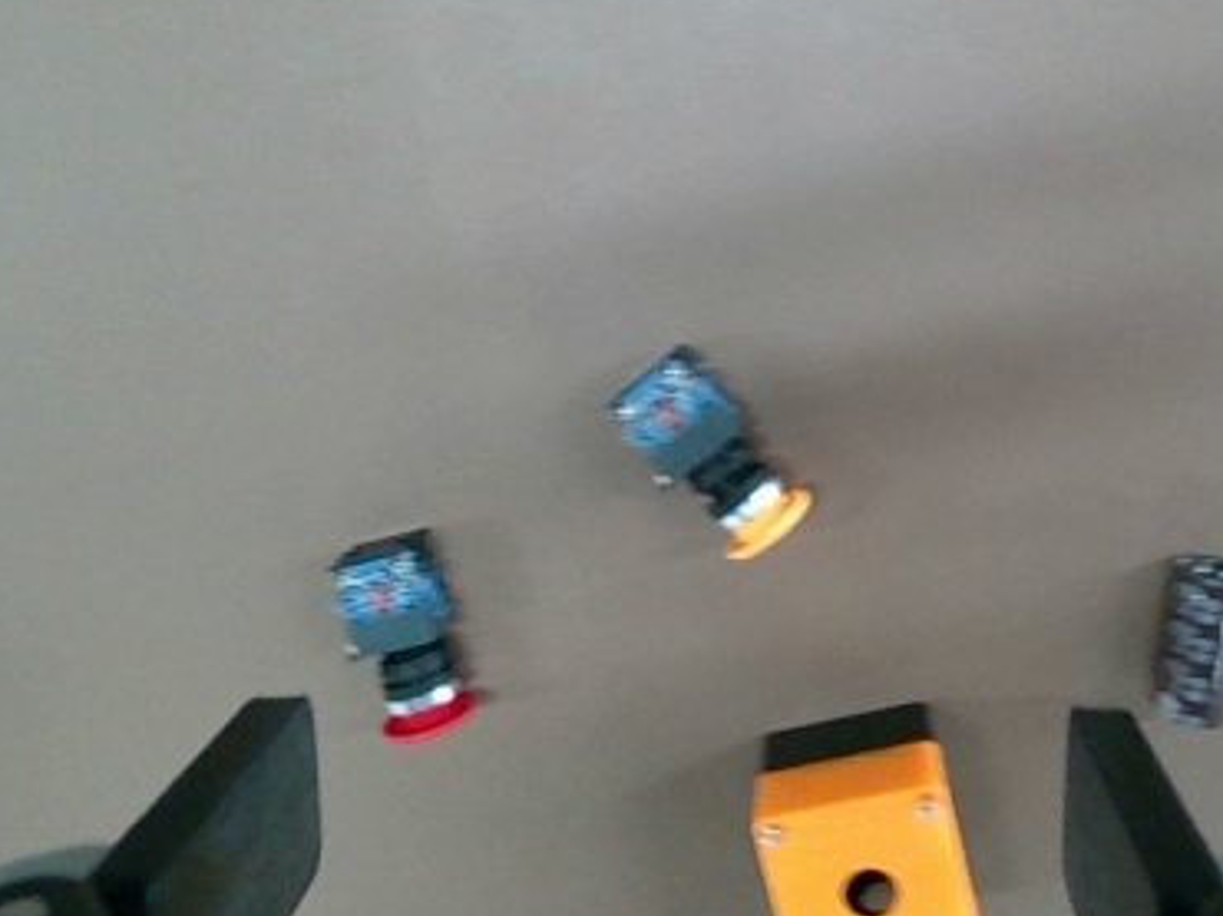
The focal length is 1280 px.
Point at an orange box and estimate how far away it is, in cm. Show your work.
Pixel: (857, 831)
Endpoints: (766, 876), (959, 831)
Span in the image = sqrt((959 - 766)^2 + (876 - 831)^2) = 198 px
True span ≈ 7.5 cm
Depth = focal length * true span / span in the image = 1280 * 7.5 / 198 = 48.5 cm
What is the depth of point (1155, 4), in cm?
47.7
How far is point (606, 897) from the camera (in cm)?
54.9
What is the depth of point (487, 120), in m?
0.490
